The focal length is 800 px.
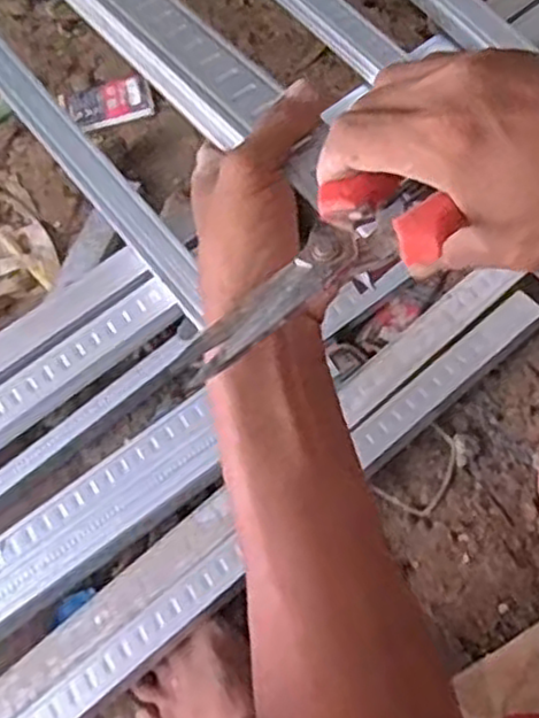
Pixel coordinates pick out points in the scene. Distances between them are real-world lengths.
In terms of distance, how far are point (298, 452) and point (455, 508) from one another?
16.55 inches

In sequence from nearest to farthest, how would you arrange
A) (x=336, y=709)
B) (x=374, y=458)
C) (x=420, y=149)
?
1. (x=420, y=149)
2. (x=336, y=709)
3. (x=374, y=458)

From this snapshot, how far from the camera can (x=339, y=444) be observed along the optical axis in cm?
34.5

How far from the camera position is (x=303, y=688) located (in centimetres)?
31.3

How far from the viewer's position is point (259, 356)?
333 millimetres

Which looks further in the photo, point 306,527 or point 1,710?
point 1,710

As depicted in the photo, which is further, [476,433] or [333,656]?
[476,433]

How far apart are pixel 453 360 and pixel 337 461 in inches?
16.23

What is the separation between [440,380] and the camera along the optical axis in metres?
0.718

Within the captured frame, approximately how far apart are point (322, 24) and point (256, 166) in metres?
0.488

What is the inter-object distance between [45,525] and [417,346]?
359 mm

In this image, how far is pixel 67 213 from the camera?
894 mm

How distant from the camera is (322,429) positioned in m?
0.340

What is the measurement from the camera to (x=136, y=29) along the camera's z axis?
412 mm

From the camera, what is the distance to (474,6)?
2.422 ft

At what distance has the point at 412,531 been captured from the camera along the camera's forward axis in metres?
0.716

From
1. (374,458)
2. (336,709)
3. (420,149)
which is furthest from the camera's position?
(374,458)

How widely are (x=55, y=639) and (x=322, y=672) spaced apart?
45.4cm

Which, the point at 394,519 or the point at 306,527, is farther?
the point at 394,519

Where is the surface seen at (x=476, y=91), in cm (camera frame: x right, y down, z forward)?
(7.0, -9.1, 25.7)

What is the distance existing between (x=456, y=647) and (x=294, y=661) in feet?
1.341

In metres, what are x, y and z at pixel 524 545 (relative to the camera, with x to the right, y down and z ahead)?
(0.216, 0.153, 0.688)

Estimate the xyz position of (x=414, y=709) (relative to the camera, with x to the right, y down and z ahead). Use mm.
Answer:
(55, 127, 318)
